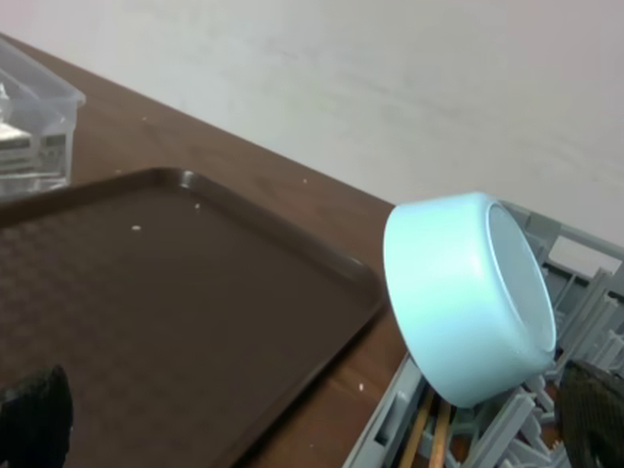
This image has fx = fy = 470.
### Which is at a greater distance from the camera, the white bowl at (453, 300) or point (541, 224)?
point (541, 224)

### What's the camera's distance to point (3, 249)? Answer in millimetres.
373 millimetres

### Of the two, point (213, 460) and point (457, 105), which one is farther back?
point (457, 105)

